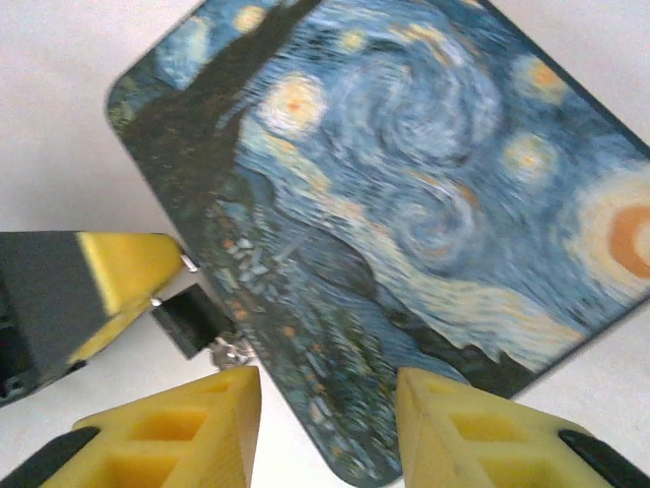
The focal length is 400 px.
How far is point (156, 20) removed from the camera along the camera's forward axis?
0.816 feet

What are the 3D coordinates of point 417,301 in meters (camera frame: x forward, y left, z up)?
(0.118, -0.028, -0.017)

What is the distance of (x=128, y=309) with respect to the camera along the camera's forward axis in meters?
0.163

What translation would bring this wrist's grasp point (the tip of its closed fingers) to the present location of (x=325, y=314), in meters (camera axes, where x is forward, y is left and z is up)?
(0.030, 0.001, 0.012)

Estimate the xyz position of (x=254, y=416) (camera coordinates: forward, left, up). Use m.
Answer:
(0.089, 0.015, -0.039)

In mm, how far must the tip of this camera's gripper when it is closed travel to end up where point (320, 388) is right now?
30

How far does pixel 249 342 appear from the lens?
0.424 ft

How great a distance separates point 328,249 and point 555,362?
0.234 feet

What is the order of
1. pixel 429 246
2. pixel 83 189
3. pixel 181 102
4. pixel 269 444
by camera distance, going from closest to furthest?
pixel 429 246 < pixel 181 102 < pixel 269 444 < pixel 83 189

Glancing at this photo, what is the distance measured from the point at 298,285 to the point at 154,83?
9.5cm

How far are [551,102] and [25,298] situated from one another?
0.191 meters

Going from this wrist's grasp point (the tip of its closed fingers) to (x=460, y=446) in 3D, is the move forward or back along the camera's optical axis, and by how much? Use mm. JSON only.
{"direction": "back", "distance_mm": 34}

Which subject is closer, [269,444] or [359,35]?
[359,35]

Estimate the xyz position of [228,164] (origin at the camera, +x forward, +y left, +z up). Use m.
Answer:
(0.139, 0.033, 0.028)

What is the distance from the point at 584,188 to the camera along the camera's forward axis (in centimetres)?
11.2

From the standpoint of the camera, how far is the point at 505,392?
0.110 m

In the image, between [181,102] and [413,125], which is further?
[181,102]

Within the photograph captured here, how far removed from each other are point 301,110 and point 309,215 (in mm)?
36

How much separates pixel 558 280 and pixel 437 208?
0.127 feet

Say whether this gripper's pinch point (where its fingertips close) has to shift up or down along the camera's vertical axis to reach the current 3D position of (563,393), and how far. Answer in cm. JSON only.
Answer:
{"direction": "down", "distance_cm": 3.2}

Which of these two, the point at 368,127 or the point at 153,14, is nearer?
the point at 368,127

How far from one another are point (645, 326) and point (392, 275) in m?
0.129

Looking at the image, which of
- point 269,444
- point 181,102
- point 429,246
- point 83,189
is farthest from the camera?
point 83,189

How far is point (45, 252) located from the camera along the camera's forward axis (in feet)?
0.492

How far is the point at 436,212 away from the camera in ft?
0.394

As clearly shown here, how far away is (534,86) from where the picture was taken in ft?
0.389

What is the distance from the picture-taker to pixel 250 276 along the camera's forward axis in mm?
132
